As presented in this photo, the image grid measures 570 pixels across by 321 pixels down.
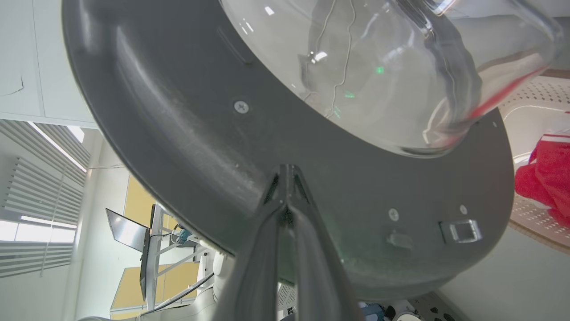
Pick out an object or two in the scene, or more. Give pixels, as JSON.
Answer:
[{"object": "small square latch catch", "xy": [465, 230]}, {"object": "bulging clear glass bowl", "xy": [400, 80]}]

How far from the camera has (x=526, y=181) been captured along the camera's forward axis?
14.14 inches

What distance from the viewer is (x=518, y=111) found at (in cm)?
39.9

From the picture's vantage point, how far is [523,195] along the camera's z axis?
1.198ft

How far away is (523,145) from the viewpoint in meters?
0.372

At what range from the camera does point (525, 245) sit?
16.13 inches
